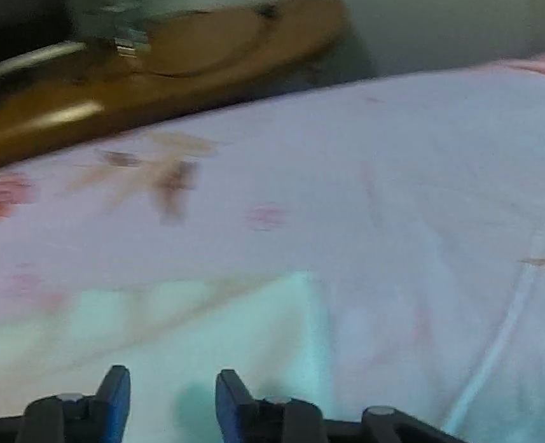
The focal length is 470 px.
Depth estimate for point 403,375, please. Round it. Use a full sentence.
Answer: From where the picture was taken, point 403,375 is about 20 cm away.
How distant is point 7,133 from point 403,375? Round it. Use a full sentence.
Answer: A straight line from point 403,375 to point 7,133 would be 66 cm long.
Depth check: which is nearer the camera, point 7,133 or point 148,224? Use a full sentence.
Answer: Of point 7,133 and point 148,224, the one in front from the camera's view is point 148,224.
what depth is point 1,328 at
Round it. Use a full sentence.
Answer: From the viewpoint of this photo, point 1,328 is 23 cm away.
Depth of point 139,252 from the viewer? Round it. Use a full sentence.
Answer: Point 139,252 is at a depth of 28 cm.
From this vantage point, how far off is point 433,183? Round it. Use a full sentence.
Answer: The depth at point 433,183 is 30 cm.
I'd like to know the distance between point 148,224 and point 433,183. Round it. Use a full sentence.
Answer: From point 148,224 to point 433,183 it is 19 cm.
